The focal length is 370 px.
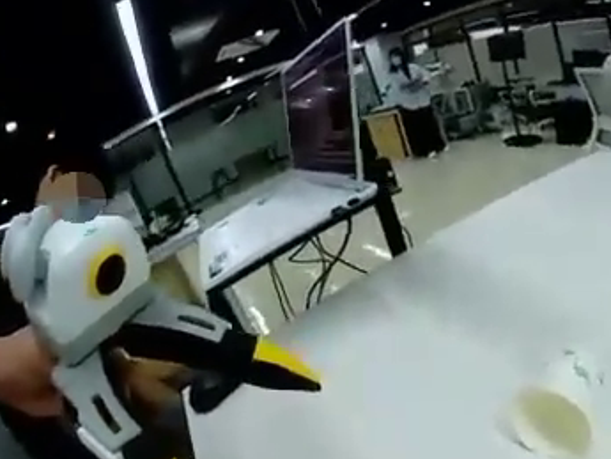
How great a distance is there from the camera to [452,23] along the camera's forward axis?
4.841 metres

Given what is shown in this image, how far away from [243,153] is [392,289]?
561.7cm

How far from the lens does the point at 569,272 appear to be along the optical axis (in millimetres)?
410

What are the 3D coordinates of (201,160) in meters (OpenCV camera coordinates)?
(-1.691, -1.162, 5.812)

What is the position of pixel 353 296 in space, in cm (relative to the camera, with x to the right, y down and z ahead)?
(7.4, 10.5, 57.1)

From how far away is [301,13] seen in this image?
23.04 inches

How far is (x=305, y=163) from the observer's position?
2.343 ft

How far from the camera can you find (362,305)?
21.23 inches

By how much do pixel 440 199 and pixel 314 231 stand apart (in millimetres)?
2538

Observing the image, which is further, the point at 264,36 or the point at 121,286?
the point at 264,36

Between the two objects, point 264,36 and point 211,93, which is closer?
point 264,36

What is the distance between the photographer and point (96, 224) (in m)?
0.184

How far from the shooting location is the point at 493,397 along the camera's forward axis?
28.8cm

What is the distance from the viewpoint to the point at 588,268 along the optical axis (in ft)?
1.313

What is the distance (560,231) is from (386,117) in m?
4.310

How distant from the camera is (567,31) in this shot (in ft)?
11.754

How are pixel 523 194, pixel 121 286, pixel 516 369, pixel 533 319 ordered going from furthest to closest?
pixel 523 194
pixel 533 319
pixel 516 369
pixel 121 286

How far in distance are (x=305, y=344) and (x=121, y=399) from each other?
350 millimetres

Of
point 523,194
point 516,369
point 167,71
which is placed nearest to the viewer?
point 516,369

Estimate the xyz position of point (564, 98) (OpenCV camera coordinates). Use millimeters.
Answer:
(2568, -1586, 3097)

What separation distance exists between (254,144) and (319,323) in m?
5.625

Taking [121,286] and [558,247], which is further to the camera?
[558,247]

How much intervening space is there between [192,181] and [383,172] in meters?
5.583
